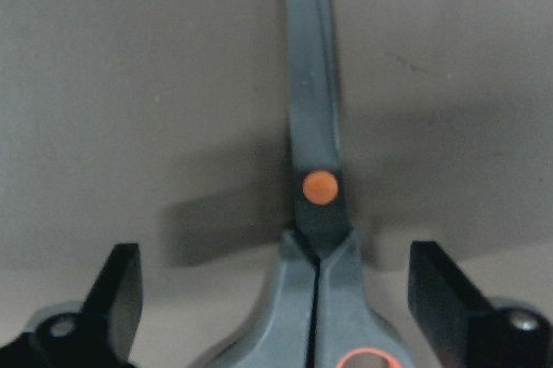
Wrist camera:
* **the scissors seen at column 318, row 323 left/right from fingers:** right 0.014 meters
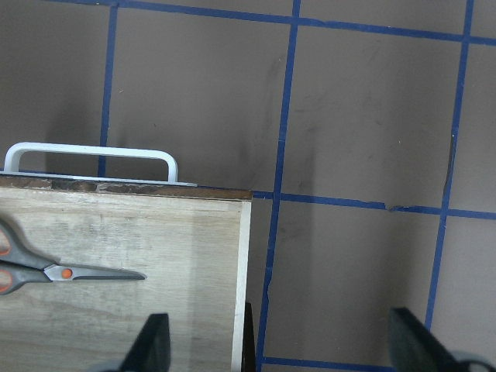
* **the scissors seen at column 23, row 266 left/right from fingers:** left 0.248 meters
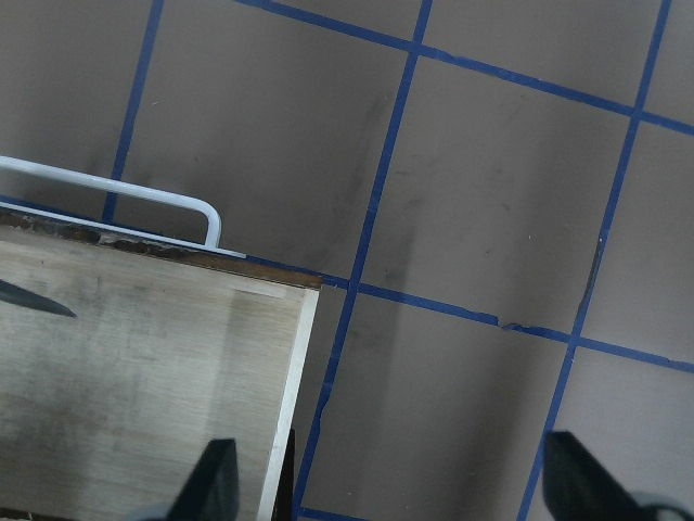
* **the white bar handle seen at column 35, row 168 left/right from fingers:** left 0.222 meters
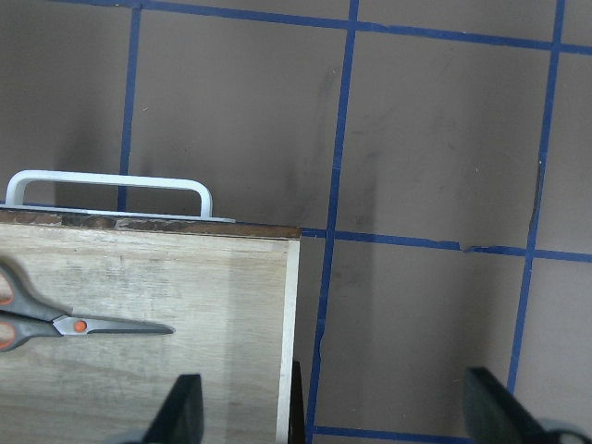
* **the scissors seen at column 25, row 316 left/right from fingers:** left 0.252 meters
